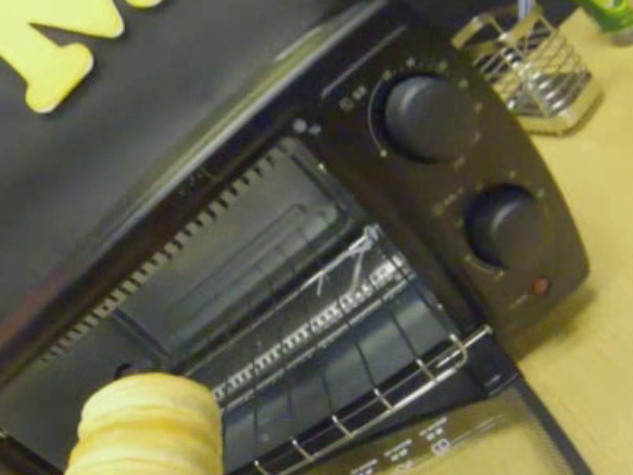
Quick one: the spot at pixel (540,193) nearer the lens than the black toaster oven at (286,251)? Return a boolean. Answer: True
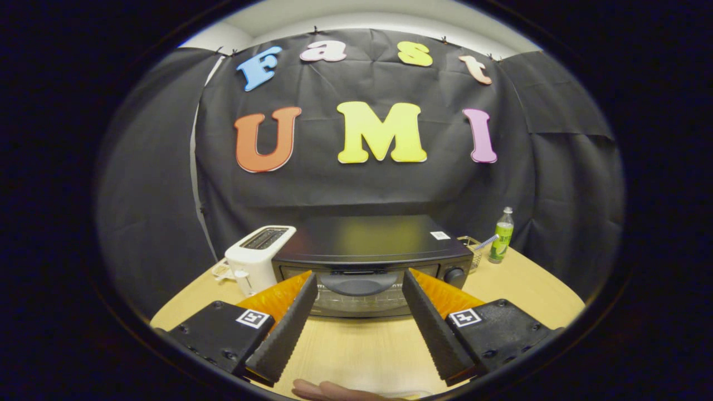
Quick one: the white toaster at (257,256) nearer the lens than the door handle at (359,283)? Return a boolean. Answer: False
